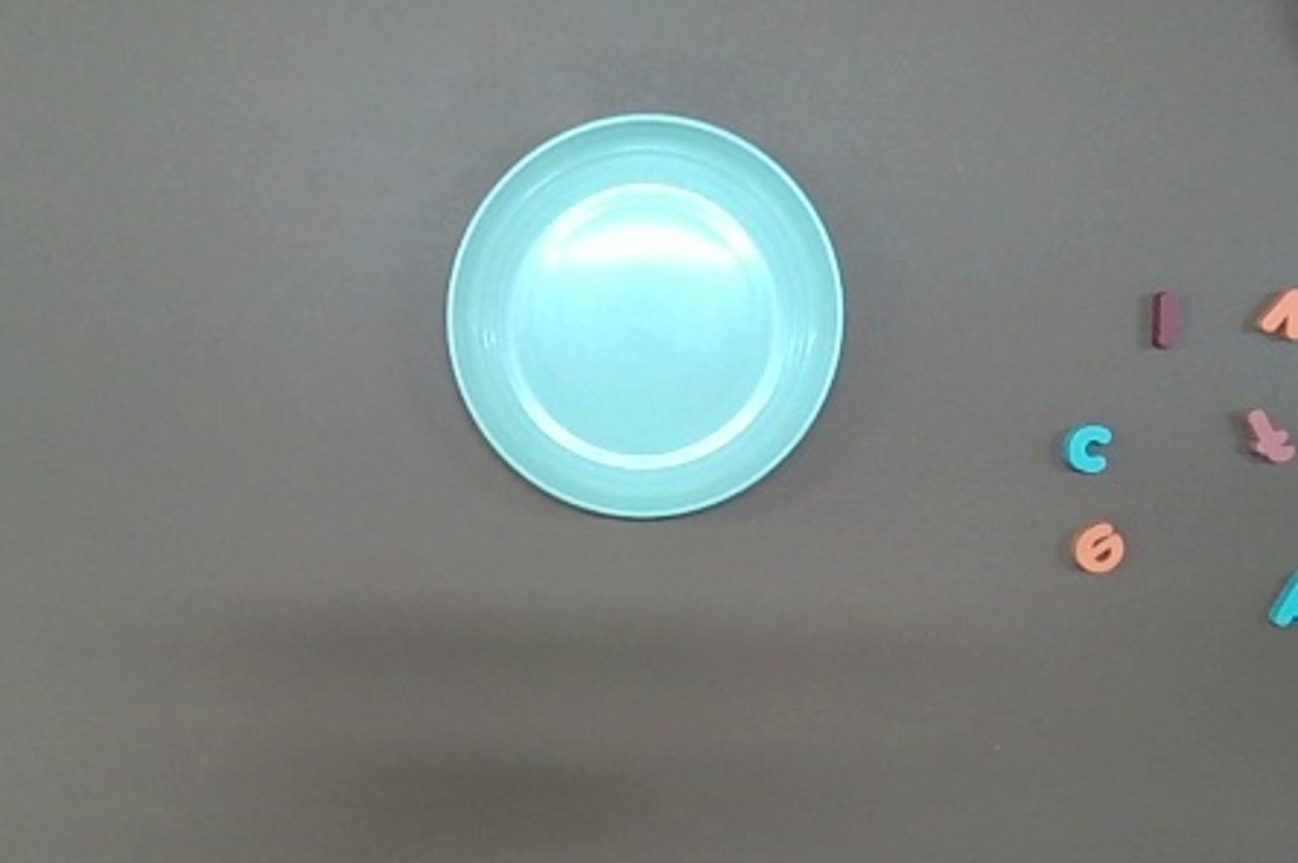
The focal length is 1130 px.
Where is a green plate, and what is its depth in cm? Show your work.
Location: (649, 316)
Edge pixels: (503, 459), (785, 176)
Size in pixels = √((785 - 503)² + (459 - 176)²) = 400 px
Real size ≈ 19.7 cm
Depth = focal length · real size / size in pixels = 1130 · 19.7 / 400 = 55.7 cm
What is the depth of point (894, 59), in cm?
56.4
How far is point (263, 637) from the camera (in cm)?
61.7
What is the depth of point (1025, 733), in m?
0.625
